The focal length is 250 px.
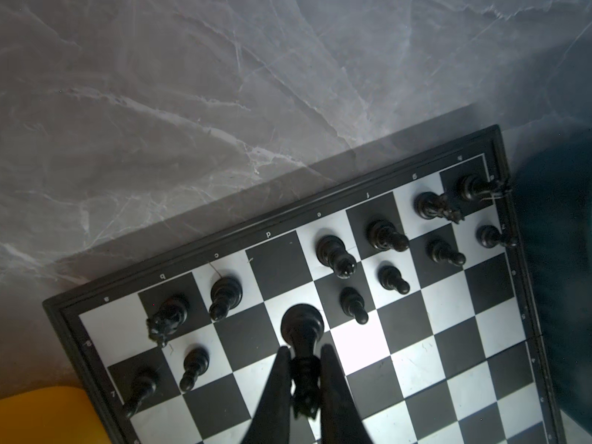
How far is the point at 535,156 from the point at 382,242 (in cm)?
15.0

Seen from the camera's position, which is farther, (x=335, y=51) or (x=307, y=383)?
(x=335, y=51)

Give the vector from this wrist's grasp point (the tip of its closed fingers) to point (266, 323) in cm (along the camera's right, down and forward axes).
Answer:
(-2.3, 1.4, 7.5)

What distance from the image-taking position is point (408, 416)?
188 mm

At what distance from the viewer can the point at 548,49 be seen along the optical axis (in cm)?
18.7

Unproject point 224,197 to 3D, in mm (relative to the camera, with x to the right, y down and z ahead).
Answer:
(-51, -17, 179)

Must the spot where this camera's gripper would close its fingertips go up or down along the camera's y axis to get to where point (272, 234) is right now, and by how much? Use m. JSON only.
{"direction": "up", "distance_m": 0.042}

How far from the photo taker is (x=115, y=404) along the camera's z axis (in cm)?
16.9

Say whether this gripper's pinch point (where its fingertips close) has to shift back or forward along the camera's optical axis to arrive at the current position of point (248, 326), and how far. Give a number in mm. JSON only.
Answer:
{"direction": "forward", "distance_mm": 75}

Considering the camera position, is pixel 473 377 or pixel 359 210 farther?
pixel 473 377

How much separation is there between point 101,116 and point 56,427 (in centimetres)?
17.4

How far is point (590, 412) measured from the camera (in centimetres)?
17.6

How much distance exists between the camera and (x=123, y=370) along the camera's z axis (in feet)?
0.545

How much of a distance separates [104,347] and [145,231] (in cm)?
7.2

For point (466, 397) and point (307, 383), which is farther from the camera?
point (466, 397)

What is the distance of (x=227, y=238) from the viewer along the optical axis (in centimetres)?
16.1

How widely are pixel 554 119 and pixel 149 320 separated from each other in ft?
1.054

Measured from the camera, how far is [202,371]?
164 millimetres

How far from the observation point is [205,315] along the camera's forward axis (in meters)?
0.166

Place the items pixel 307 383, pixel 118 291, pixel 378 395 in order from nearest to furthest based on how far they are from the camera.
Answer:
1. pixel 307 383
2. pixel 118 291
3. pixel 378 395

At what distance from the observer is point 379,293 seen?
175 millimetres

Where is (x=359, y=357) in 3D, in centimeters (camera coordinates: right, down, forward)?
(4.6, 9.1, 17.9)

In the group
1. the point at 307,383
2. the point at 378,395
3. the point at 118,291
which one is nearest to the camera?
the point at 307,383

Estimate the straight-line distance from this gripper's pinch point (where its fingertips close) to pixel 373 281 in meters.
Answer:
0.095

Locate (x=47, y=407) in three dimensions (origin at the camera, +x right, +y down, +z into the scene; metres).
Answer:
(-0.149, 0.105, 0.158)

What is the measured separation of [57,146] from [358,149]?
0.202 m

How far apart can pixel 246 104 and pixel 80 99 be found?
105mm
